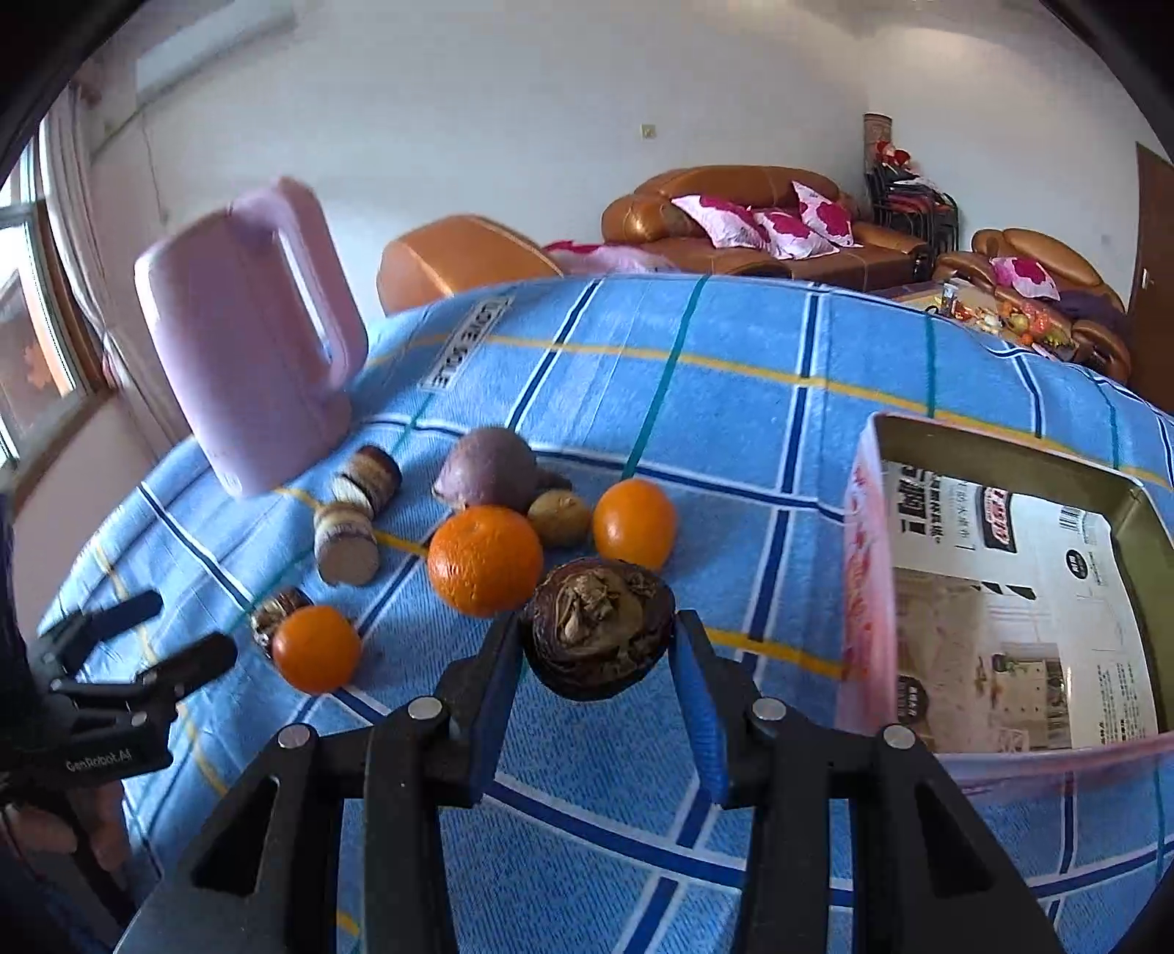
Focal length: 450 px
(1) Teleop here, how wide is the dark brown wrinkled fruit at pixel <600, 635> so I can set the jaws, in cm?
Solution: 3.6
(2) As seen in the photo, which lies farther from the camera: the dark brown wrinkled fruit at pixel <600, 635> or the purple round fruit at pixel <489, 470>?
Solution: purple round fruit
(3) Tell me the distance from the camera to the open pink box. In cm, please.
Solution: 12.6
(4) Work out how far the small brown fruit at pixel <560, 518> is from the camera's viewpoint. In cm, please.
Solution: 19.1
